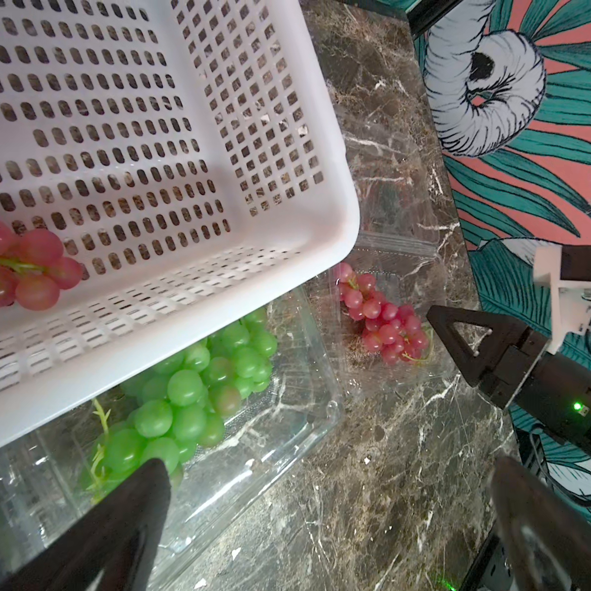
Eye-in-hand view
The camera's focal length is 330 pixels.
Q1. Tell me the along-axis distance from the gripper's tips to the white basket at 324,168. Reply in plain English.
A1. Still 177 mm.

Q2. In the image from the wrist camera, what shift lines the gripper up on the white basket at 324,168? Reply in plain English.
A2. The move is 2 mm left and 53 mm up.

